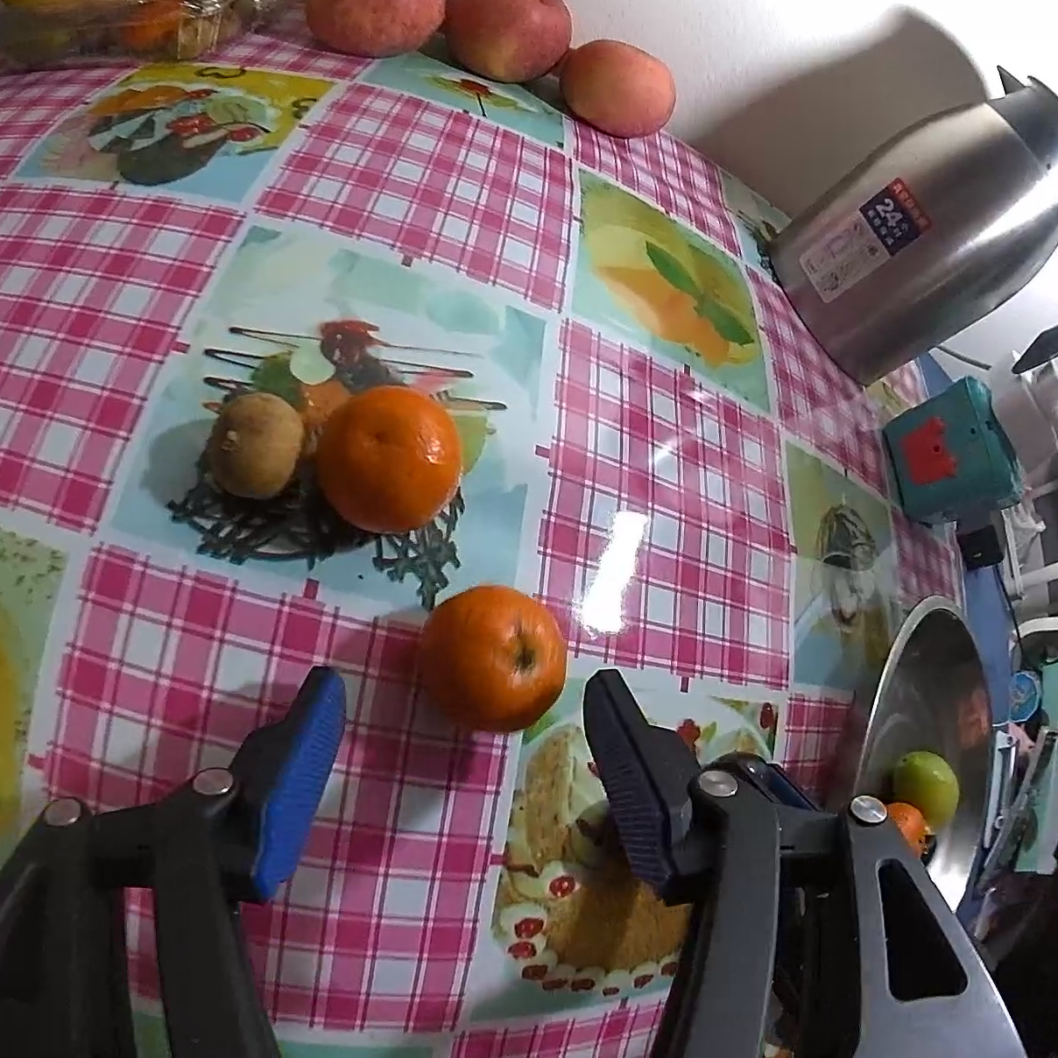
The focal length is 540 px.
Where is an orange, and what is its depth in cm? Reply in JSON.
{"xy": [390, 447], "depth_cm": 12.0}
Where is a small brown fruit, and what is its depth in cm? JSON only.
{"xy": [258, 431], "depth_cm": 11.8}
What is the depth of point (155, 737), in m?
0.111
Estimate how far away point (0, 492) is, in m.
0.109
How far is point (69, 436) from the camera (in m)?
0.120
